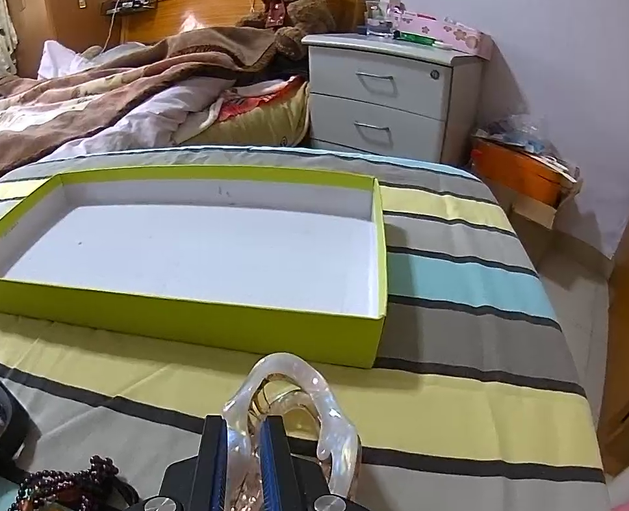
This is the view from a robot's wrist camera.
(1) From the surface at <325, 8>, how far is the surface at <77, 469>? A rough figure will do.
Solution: 130 cm
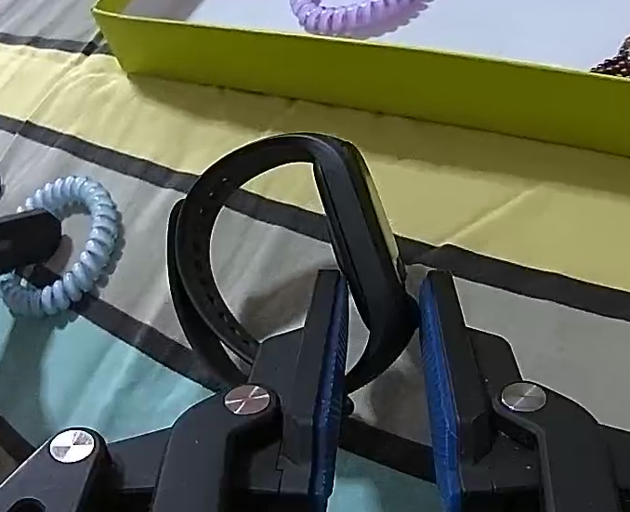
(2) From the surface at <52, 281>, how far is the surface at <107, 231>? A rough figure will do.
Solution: 3 cm
